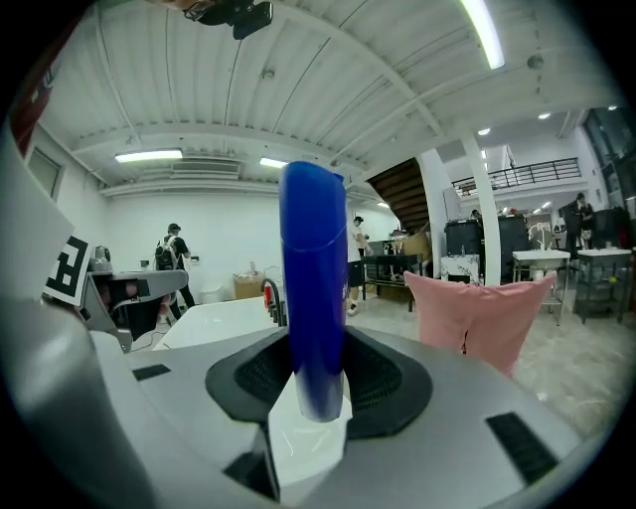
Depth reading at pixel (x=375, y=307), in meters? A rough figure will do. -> 2.3 m
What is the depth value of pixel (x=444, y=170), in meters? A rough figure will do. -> 3.3 m
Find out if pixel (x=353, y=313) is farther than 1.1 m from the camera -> yep
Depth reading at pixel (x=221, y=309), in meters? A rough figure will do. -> 1.2 m
